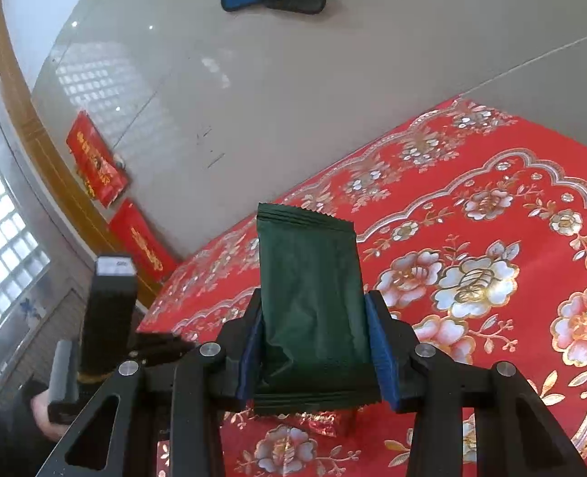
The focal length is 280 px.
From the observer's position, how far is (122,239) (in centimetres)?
78.7

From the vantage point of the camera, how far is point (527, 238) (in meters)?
0.15

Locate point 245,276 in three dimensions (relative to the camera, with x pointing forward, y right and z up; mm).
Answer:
(409, -72, -56)

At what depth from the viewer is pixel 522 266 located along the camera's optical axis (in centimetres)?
13.6

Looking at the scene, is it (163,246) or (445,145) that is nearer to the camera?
(445,145)

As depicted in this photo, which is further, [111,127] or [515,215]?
[111,127]

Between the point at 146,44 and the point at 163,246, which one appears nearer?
the point at 146,44

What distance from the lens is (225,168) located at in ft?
2.04

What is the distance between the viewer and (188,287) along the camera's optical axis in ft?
1.79

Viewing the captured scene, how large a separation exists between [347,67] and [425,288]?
1.526 feet

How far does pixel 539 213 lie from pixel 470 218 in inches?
2.55

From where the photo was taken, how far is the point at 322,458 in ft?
0.43

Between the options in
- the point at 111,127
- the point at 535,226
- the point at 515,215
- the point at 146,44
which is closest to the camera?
the point at 535,226

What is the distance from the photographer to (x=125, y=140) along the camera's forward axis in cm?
61.6

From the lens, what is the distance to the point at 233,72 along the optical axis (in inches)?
19.78

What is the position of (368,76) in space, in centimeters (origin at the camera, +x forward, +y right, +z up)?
(46.8, 14.1, 31.9)

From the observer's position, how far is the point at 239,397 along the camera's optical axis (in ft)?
0.21

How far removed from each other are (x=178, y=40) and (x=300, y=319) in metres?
0.65

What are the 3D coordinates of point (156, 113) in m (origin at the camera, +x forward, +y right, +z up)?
(0.570, -0.338, 0.295)

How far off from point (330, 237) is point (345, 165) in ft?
1.42

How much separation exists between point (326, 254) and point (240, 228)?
0.54 m

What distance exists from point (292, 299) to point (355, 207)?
272 millimetres

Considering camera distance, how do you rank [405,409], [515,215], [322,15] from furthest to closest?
[322,15], [515,215], [405,409]
